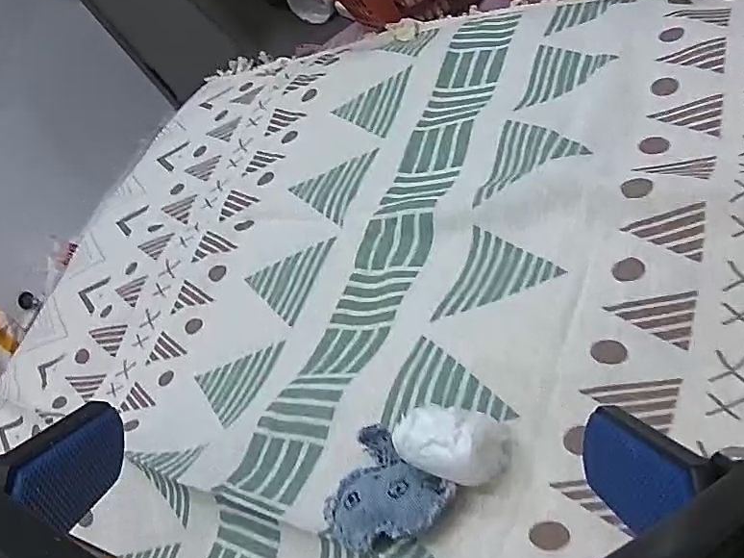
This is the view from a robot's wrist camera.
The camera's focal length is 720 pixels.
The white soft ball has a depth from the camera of 289 mm.
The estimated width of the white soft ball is 30 mm.
